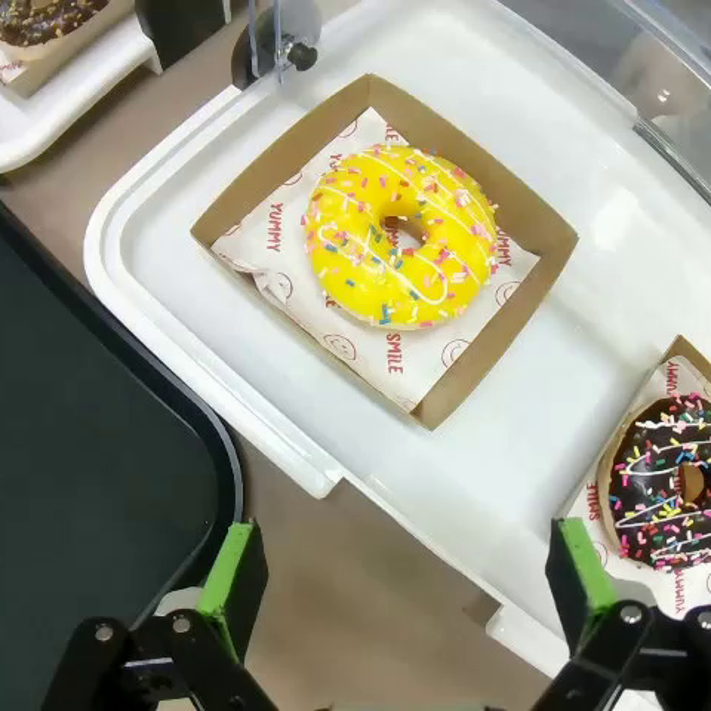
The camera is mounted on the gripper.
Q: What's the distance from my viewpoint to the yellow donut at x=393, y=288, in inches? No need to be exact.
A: 9 inches, roughly.
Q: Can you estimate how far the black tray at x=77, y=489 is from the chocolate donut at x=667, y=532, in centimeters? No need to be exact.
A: I'd say 29 centimeters.
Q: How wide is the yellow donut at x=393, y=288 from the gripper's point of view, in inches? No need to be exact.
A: Best guess: 3 inches.
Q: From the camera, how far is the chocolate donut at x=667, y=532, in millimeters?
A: Roughly 226 millimeters.
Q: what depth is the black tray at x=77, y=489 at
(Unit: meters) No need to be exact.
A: I'd estimate 0.23 meters.
